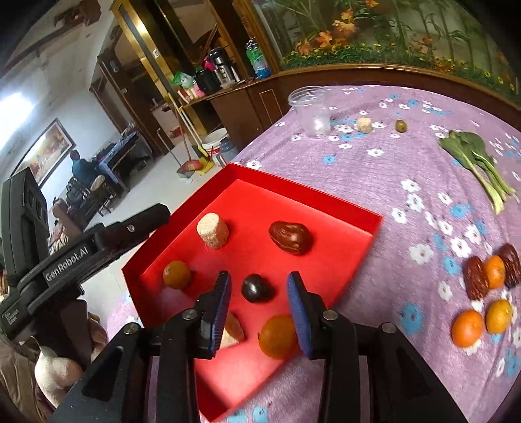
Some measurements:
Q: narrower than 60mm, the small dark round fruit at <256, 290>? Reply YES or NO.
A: YES
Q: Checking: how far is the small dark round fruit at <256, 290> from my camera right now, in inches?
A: 6.8
